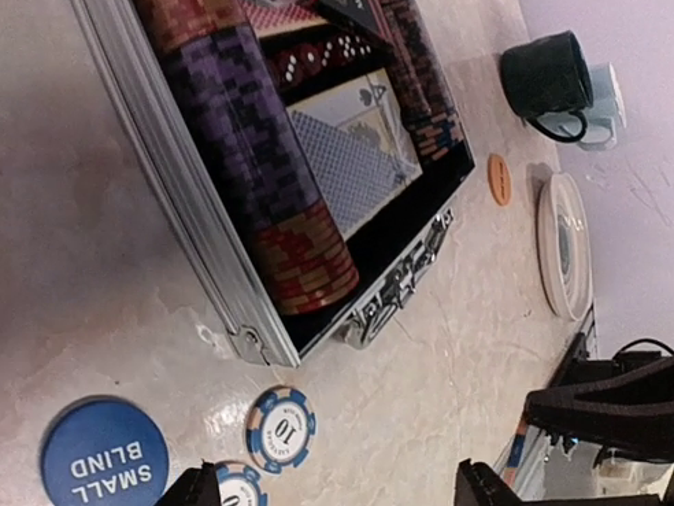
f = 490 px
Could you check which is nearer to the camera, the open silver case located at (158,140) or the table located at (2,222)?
table
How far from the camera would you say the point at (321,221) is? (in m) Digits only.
0.175
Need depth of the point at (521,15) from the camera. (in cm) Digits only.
60.1
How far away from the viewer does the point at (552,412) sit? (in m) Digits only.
0.128
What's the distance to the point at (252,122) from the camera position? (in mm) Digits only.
157
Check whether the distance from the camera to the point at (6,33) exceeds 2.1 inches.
Yes.
